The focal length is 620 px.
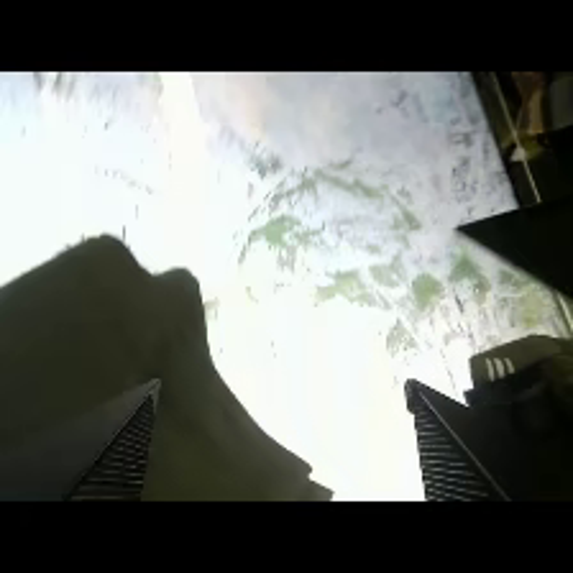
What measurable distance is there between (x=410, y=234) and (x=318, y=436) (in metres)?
0.25

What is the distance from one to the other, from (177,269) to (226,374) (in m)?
0.07

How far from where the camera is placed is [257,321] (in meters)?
0.43

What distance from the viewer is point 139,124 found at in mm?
410

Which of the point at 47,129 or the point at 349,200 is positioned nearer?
the point at 47,129

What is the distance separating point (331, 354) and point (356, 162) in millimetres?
202

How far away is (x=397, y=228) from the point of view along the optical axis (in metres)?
0.57

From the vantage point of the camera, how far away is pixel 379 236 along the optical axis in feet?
1.81

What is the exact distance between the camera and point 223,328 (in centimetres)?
40.6

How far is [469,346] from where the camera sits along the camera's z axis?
0.57 metres

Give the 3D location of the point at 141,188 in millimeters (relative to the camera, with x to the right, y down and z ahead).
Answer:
(-81, -70, 397)

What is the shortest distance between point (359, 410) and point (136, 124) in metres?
0.26

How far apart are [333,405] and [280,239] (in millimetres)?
130

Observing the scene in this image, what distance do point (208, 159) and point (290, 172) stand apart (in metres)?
0.08

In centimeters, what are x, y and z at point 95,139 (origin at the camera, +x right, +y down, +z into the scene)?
(-10.7, -9.8, 38.4)

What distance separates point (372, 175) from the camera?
577 millimetres

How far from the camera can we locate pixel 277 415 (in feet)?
1.33

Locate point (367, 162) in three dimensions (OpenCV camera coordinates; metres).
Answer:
(0.094, -0.126, 0.579)

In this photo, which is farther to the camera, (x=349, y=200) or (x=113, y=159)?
(x=349, y=200)

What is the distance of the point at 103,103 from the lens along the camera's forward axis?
395 mm
